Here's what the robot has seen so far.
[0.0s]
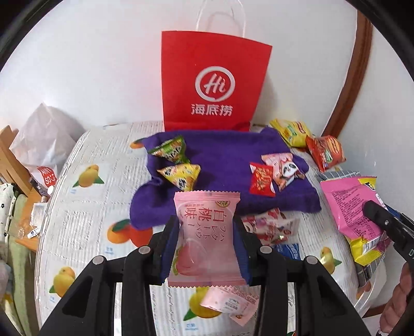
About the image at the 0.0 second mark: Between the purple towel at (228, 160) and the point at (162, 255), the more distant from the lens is the purple towel at (228, 160).
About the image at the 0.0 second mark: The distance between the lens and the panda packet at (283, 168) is 310 mm.
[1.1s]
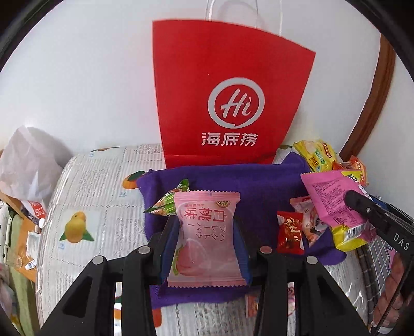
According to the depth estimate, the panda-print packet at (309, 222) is 233 mm from the camera.
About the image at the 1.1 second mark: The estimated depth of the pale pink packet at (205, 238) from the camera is 104 mm.
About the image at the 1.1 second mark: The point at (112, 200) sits 261 mm from the camera.
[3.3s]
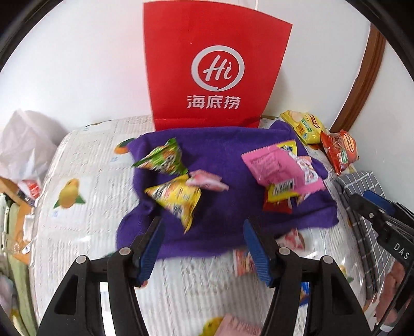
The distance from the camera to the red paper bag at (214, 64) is 196 mm.
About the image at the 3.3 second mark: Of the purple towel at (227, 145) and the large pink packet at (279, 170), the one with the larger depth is the purple towel.
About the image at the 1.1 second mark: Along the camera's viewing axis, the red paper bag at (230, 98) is 195 mm out.
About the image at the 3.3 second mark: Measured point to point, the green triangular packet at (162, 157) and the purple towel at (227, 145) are 149 mm apart.
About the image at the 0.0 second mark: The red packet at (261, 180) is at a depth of 310 mm.
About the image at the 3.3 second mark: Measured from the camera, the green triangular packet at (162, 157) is 214 mm away.
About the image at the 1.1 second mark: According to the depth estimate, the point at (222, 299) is 157 mm from the camera.
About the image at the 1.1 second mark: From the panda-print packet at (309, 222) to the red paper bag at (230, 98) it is 245 mm.
